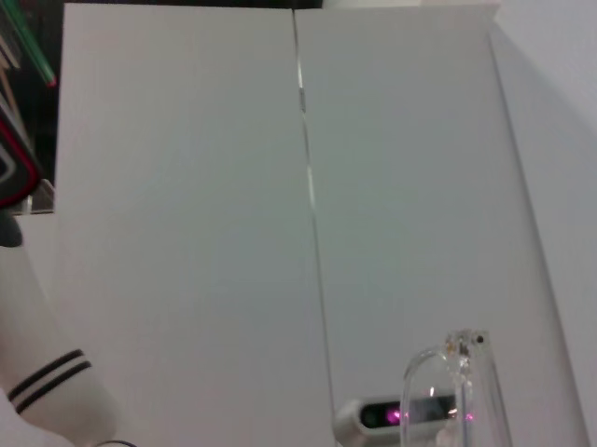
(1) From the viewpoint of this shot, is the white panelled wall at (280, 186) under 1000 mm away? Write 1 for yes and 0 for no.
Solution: 1
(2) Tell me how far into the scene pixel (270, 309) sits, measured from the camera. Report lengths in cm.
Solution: 79.2 cm
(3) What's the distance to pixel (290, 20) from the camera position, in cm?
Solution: 98.3 cm
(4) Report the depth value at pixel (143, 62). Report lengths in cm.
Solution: 92.9 cm
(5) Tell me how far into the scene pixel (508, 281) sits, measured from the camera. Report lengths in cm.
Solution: 83.3 cm
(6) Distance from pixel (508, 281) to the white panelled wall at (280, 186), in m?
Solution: 0.366 m
